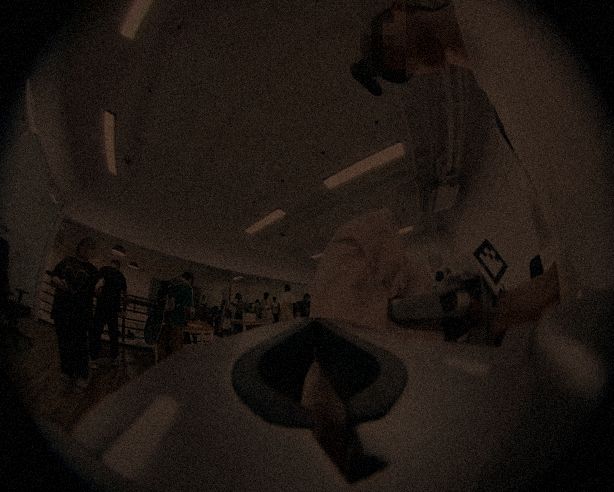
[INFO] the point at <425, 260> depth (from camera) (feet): 12.9
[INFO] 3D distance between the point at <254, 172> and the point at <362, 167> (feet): 6.9
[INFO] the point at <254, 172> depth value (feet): 8.9
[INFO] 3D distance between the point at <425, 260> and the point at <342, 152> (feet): 13.6
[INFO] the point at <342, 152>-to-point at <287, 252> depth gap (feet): 10.5
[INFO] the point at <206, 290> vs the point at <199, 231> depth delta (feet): 6.6
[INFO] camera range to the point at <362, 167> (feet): 5.8
